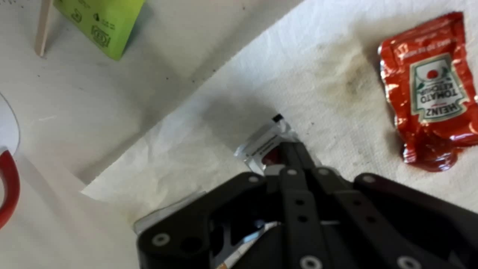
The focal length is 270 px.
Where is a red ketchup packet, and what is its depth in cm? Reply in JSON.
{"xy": [432, 98], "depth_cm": 14.5}
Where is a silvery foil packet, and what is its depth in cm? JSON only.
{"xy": [258, 151], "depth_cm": 17.0}
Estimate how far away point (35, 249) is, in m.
0.247
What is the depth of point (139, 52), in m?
0.169
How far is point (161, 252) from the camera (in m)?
0.081
